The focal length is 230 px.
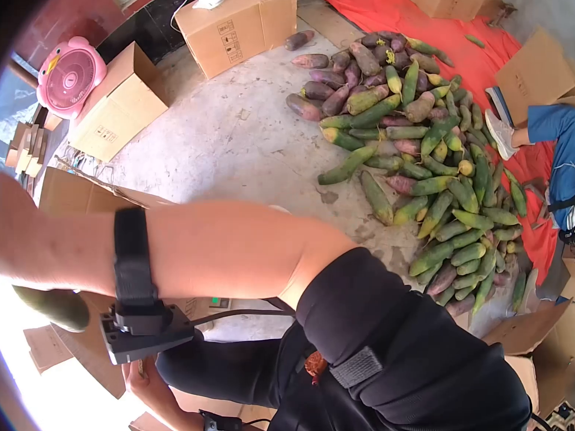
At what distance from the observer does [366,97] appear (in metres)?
0.688

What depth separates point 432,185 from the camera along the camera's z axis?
633mm

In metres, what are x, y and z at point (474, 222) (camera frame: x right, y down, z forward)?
(0.638, 0.026, 0.589)

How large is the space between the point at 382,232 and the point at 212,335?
2.493 feet

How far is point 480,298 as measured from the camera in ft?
1.956

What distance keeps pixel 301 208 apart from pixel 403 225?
1.207ft

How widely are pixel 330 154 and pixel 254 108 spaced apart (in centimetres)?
37.4

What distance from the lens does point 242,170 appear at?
0.837 metres

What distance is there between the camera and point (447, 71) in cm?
78.7

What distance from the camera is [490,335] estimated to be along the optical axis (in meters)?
0.564

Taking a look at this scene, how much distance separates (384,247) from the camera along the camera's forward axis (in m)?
0.736

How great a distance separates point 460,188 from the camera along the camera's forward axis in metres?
0.568

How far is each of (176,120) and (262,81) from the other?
0.435 meters

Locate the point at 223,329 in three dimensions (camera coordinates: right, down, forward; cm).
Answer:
(-26.1, 43.6, 78.0)

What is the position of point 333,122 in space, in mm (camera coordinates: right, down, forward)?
(160, -341, 776)

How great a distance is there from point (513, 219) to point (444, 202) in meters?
0.394

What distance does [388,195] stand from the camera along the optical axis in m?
0.768

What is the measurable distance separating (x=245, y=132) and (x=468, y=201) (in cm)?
86.4
